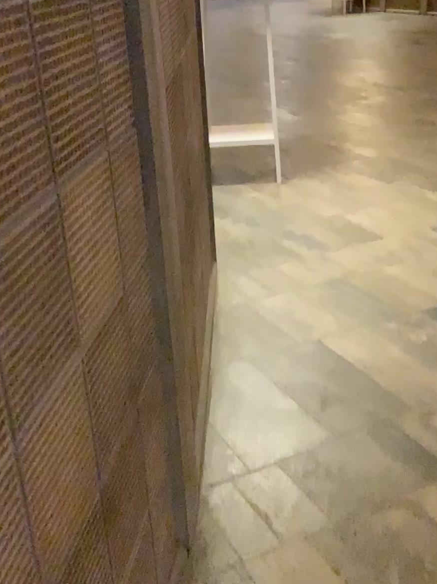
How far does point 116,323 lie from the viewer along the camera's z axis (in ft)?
4.67

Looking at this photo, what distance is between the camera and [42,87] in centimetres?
106

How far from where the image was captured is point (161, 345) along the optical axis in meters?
1.74

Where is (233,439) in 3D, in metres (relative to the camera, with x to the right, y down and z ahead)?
(0.04, 0.44, 2.39)

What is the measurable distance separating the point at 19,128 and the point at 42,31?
0.52ft

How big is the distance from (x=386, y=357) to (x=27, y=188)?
200 centimetres

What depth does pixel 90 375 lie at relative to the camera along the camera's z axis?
127cm

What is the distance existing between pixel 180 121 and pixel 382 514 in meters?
1.54

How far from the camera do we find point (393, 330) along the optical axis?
2.98 m

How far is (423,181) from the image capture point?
184 inches

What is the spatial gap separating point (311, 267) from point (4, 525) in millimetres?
2768

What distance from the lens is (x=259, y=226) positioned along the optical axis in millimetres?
4178

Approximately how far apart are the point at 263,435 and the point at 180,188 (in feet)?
3.01

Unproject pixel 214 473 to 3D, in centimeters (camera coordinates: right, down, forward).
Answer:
(-1, 51, 224)

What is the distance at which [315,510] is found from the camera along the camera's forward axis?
6.77 feet

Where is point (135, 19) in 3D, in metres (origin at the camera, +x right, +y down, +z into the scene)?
(-0.15, -0.49, 1.45)

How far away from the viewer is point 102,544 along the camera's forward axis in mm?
1332
